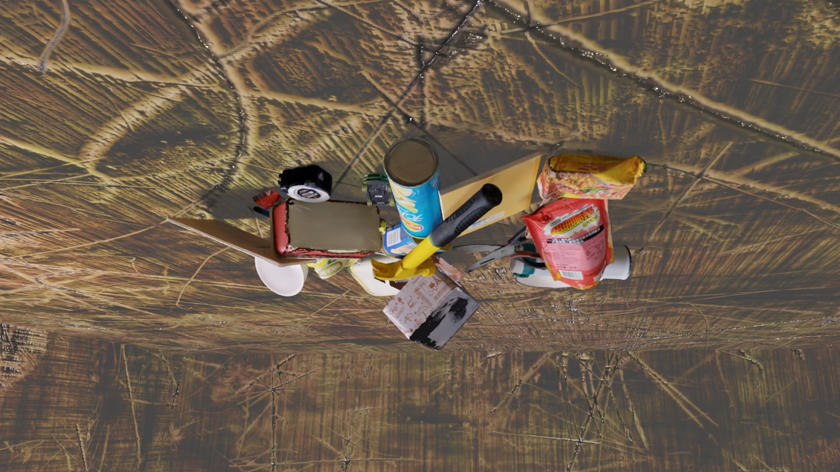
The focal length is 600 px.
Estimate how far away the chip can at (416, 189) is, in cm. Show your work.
Edges: (402, 139), (431, 231)
Physical span parallel to the image plane ≈ 13.5 cm
Span in the image = √((431 - 402)² + (231 - 139)²) = 96 px
Depth = focal length × physical span / span in the image = 600 × 13.5 / 96 = 84.4 cm
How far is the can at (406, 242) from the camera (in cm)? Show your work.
Edges: (385, 252), (449, 245)
Physical span parallel to the image plane ≈ 11.6 cm
Span in the image = √((449 - 385)² + (252 - 245)²) = 64 px
Depth = focal length × physical span / span in the image = 600 × 11.6 / 64 = 108.8 cm
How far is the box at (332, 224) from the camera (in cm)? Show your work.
Edges: (271, 225), (380, 225)
Physical span parallel to the image plane ≈ 17.1 cm
Span in the image = 380 - 271 = 109 px
Depth = focal length × physical span / span in the image = 600 × 17.1 / 109 = 94.1 cm
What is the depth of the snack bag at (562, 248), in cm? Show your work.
Edges: (575, 198), (575, 288)
Physical span parallel to the image plane ≈ 14.4 cm
Span in the image = 288 - 198 = 90 px
Depth = focal length × physical span / span in the image = 600 × 14.4 / 90 = 96.0 cm
